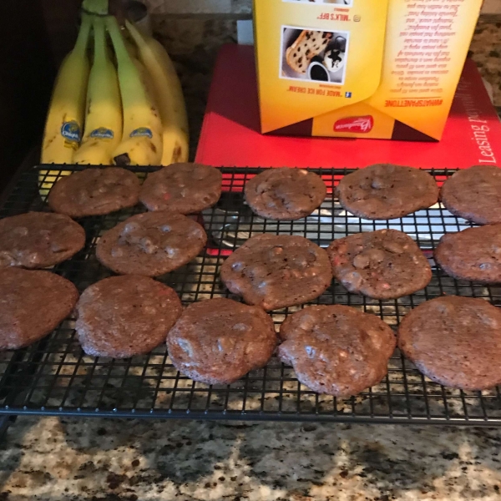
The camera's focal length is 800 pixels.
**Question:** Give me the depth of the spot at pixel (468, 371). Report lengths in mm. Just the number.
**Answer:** 540

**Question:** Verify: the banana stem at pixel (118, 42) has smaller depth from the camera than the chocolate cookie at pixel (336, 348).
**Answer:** no

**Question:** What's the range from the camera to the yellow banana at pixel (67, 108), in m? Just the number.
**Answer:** 0.776

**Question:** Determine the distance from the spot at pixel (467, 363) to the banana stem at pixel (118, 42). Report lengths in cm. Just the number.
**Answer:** 47.5

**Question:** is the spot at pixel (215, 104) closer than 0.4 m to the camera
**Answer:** no

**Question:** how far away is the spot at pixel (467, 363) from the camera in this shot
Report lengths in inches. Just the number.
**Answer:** 21.4

